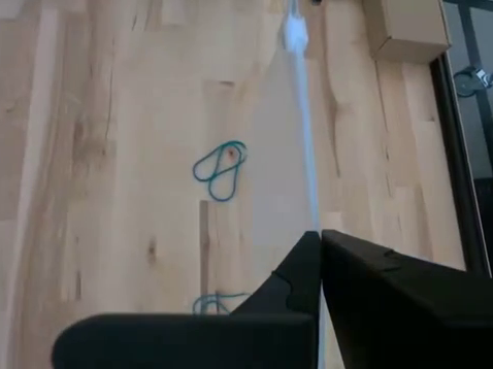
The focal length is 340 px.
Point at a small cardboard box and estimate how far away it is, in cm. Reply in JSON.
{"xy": [405, 22], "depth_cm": 47.7}
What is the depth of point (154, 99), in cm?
40.0
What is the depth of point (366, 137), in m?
0.470
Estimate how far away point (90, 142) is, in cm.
36.8
